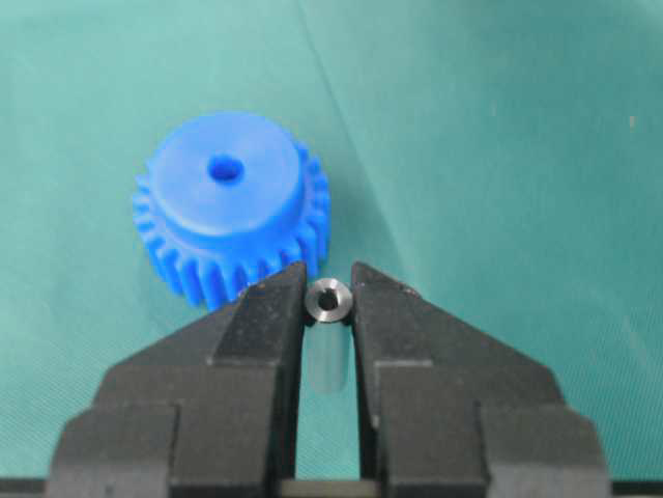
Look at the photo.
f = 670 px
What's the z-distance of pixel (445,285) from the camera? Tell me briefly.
From the viewpoint of this photo, pixel (445,285) is 11.1in away.
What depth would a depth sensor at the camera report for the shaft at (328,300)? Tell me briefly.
The distance between the lens and the shaft at (328,300) is 5.6in.
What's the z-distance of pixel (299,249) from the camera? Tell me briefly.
The distance from the camera to pixel (299,249) is 10.4in.
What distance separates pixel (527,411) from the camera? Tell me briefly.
From the lens, pixel (527,411) is about 3.3in away.
